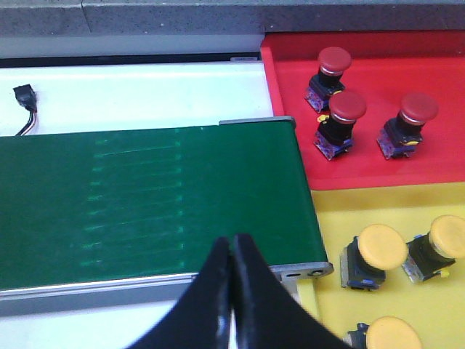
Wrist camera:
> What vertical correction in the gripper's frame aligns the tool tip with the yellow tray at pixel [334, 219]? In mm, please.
116 down
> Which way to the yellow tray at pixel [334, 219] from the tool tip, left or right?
right
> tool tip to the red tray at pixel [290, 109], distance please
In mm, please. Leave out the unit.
376
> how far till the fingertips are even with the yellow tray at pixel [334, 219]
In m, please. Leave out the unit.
0.240
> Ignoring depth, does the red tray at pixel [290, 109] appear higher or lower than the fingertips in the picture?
higher
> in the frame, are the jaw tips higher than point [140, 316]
yes
